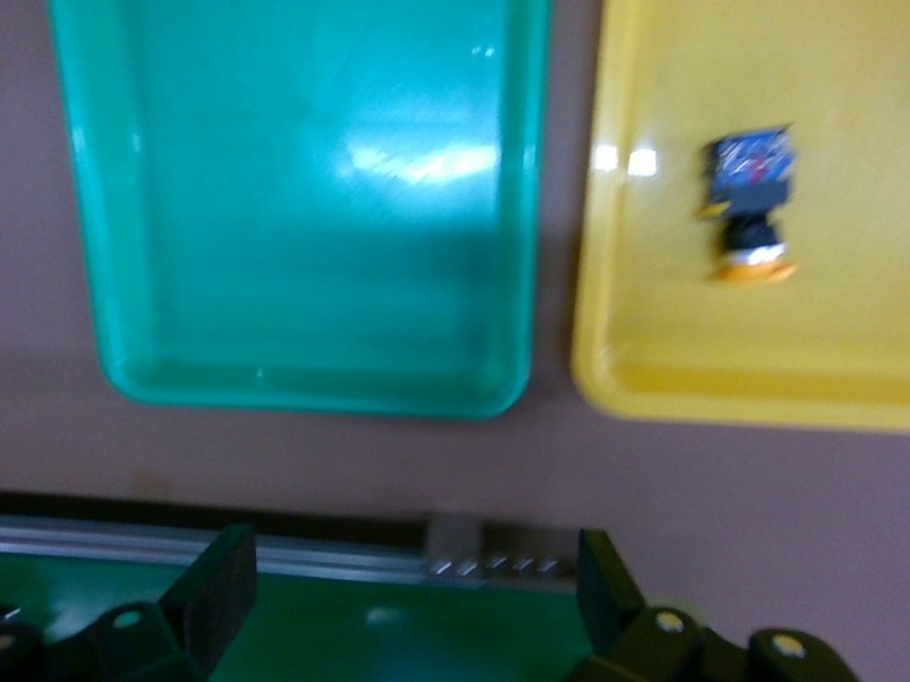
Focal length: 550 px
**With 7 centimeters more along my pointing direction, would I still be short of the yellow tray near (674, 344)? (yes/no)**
yes

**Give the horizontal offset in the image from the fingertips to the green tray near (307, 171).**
left: 7.4 centimeters

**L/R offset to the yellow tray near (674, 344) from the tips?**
right: 14.4 centimeters

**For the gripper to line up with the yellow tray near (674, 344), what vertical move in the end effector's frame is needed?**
up: 3.9 centimeters

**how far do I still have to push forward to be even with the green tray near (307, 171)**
16.8 centimeters

